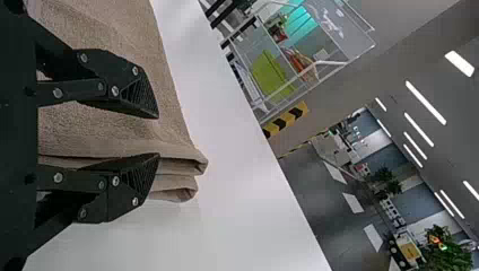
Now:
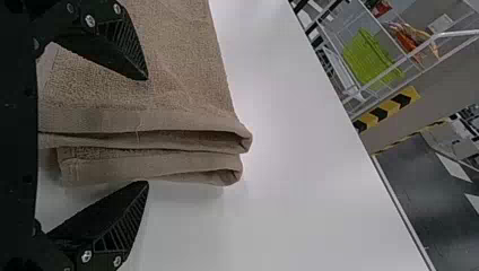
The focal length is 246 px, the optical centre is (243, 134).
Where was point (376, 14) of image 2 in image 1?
[276, 40]
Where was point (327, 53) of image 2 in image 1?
[238, 69]
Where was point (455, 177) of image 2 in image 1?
[336, 180]
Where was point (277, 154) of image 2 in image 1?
[198, 120]
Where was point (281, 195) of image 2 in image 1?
[202, 145]
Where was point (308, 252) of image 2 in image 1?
[221, 181]
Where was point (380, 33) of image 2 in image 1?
[279, 56]
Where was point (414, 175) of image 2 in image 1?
[307, 178]
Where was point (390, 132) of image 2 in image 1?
[288, 140]
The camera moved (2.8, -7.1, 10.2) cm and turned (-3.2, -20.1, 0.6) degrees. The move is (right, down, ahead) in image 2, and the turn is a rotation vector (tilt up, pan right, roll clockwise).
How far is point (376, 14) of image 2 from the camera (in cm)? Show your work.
Match in image 1: (276, 40)
Lens distortion: small
Without the rotation = (276, 40) rotated by (3.2, 20.1, -0.6) degrees = (373, 10)
Parallax in y = 10 - 14 = -4 px, too small to triangulate
Depth by eye ≈ 162.7 cm
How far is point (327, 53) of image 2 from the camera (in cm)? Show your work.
Match in image 1: (238, 69)
Lens distortion: small
Without the rotation = (238, 69) rotated by (3.2, 20.1, -0.6) degrees = (327, 49)
Parallax in y = 49 - 53 = -4 px, too small to triangulate
Depth by eye ≈ 211.1 cm
